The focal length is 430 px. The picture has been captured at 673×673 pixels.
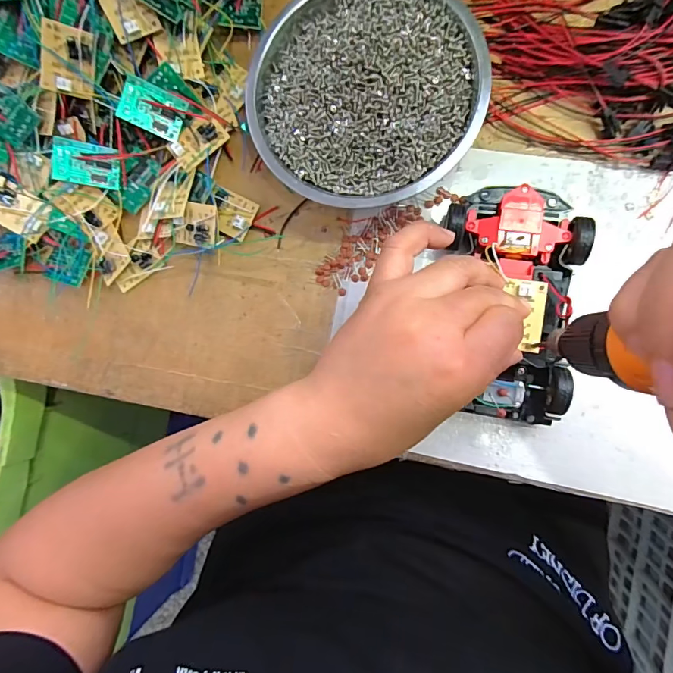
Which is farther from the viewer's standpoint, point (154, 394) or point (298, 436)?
point (154, 394)

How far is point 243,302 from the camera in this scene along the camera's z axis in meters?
0.316

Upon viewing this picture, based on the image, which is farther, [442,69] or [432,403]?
[442,69]

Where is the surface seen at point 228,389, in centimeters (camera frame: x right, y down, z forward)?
(-7.9, 3.9, 31.8)

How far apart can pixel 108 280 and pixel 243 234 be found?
4.20 inches

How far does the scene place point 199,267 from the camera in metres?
0.319

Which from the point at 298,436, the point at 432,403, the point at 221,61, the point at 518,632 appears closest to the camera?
the point at 432,403

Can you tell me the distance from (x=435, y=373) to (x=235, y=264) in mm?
190

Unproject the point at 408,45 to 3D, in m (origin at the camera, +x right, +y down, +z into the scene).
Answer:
(0.042, -0.172, 0.248)

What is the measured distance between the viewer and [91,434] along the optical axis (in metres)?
0.542

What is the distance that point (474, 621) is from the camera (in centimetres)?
24.8

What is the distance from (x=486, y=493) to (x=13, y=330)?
394 millimetres

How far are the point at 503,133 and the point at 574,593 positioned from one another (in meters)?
0.347

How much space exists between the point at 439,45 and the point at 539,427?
24.4cm

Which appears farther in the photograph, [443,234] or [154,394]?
[154,394]

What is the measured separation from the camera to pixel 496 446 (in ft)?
0.938

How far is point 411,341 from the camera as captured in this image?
0.182m

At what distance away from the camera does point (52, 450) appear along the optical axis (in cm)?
49.4

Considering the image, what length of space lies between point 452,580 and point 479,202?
24.3cm

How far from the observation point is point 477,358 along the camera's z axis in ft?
0.586

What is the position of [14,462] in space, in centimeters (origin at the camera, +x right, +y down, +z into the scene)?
(-32.0, 12.5, 44.0)

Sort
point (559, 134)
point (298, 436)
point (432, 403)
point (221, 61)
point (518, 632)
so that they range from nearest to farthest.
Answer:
1. point (432, 403)
2. point (298, 436)
3. point (518, 632)
4. point (559, 134)
5. point (221, 61)

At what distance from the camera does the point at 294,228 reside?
311 millimetres
